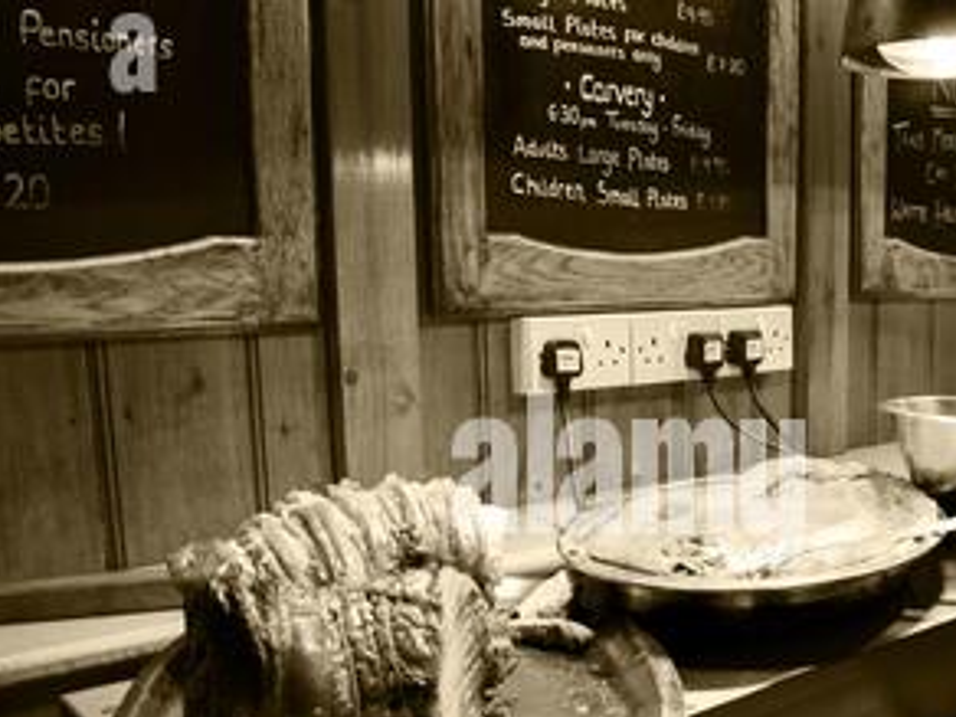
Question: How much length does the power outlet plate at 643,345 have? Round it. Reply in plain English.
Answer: 30 centimeters, roughly.

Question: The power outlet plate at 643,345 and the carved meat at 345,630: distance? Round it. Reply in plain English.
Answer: Around 81 centimeters, point to point.

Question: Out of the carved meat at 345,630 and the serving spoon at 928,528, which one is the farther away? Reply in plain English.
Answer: The serving spoon is farther.

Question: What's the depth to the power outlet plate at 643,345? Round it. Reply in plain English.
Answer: Its depth is about 189 centimeters.

